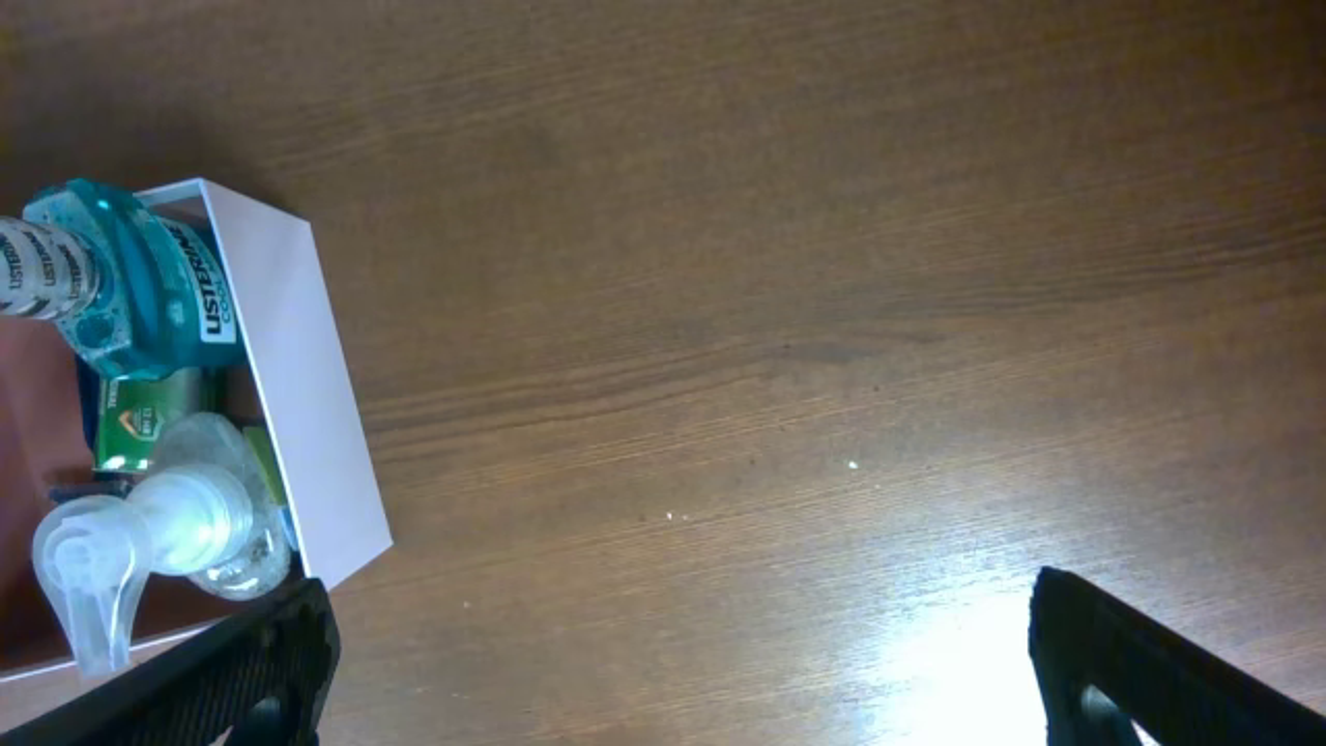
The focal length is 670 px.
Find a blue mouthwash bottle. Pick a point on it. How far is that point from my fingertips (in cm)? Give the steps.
Where the fingertips would meet: pixel (655, 617), depth ≈ 9.5 cm
Blue mouthwash bottle: pixel (112, 272), depth ≈ 24.5 cm
Forward = object depth - fingertip depth = 24.5 - 9.5 = 15.0 cm
Right of the fingertips ≈ -20.0 cm
Down from the fingertips ≈ -7.1 cm
Straight-line distance = √(forward² + right² + down²) = √(15.0² + (-20.0)² + (-7.1)²) = 26.0 cm
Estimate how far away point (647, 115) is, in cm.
38.2
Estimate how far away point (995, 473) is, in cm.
38.8
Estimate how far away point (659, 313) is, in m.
0.384
